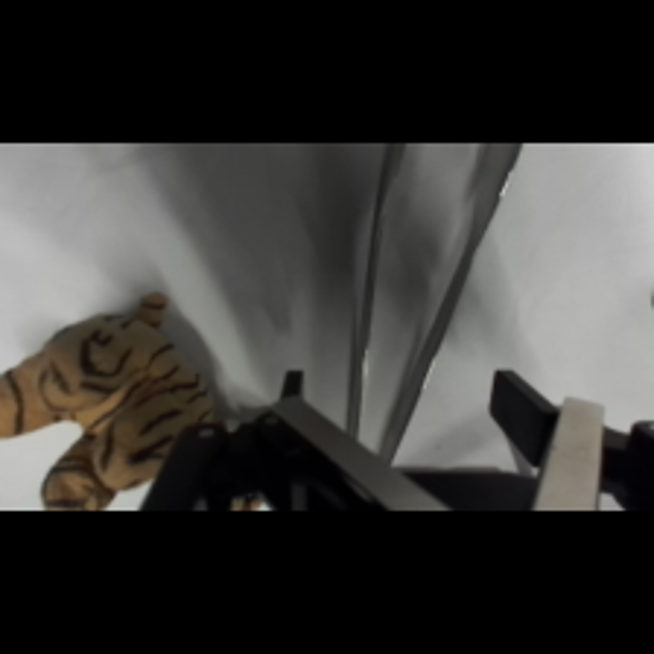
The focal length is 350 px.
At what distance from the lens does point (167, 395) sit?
145 millimetres

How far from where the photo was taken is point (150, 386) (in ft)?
0.479

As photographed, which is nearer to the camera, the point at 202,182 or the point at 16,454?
the point at 202,182

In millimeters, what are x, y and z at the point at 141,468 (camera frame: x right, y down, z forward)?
(-62, 46, 118)

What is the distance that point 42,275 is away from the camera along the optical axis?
17.9 cm

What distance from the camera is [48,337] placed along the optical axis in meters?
0.187

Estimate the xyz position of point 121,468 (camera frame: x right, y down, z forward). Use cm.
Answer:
(-6.7, 4.5, 11.5)

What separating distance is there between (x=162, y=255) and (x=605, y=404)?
25.9 cm

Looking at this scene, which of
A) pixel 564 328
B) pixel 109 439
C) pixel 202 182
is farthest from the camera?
pixel 564 328

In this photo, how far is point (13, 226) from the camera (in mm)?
173

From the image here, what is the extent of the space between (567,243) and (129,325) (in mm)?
214

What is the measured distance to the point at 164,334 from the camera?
7.41 inches

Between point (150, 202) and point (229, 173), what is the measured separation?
41 mm

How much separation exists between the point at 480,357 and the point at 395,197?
9.8cm

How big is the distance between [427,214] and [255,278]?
93mm

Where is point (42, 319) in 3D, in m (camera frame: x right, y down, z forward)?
(-0.150, -0.006, 0.185)

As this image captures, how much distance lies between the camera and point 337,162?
0.170 m

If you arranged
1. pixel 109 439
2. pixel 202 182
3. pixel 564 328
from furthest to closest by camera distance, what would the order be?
pixel 564 328 > pixel 202 182 > pixel 109 439

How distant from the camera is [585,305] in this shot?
19.0cm

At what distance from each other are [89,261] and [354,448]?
169 mm

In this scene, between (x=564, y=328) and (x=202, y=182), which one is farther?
(x=564, y=328)

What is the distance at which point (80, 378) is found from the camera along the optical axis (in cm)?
11.3
